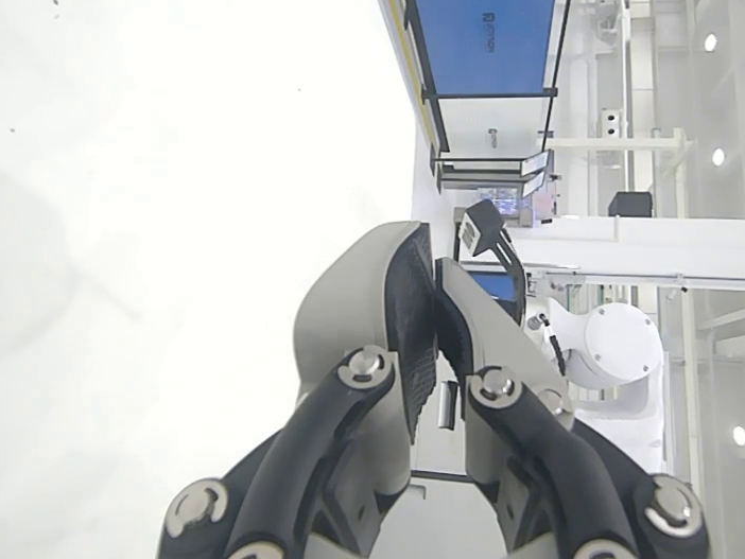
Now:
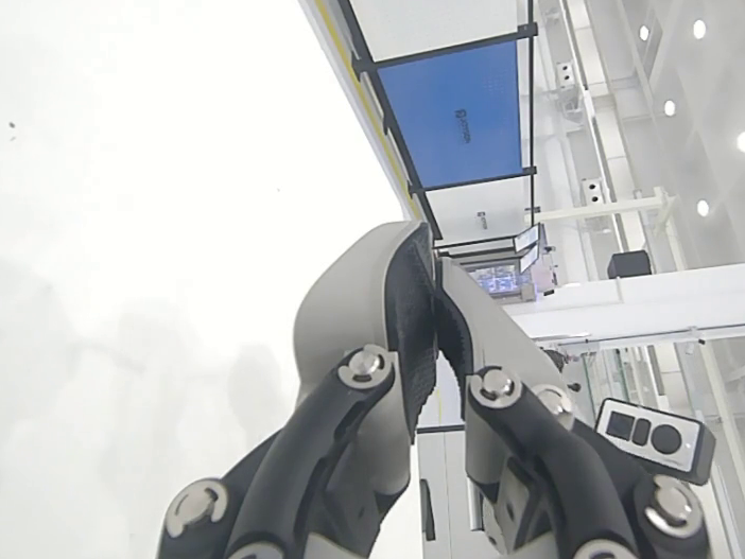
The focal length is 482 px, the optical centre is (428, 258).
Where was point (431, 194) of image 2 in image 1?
[444, 102]
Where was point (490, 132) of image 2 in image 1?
[516, 43]
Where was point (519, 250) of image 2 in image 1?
[524, 175]
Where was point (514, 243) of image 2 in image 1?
[520, 166]
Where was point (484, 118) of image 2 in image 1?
[513, 23]
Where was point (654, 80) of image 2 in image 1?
[701, 7]
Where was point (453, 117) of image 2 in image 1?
[480, 17]
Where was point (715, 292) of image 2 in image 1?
[709, 241]
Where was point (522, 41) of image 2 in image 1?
out of view
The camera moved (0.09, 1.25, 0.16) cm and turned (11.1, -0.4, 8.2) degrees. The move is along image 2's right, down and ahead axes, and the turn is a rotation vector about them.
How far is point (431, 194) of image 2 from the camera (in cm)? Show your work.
In image 1: (444, 102)
Lens distortion: small
Without the rotation = (444, 102) rotated by (-11.1, 0.4, -8.2) degrees = (432, 199)
Disparity in y = 199 − 194 = 5 px, too small to triangulate
Depth ≈ 364.2 cm
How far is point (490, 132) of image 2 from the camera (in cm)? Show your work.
In image 1: (516, 43)
Lens distortion: small
Without the rotation = (516, 43) rotated by (-11.1, 0.4, -8.2) degrees = (490, 137)
Disparity in y = 137 − 132 = 5 px, too small to triangulate
Depth ≈ 307.3 cm
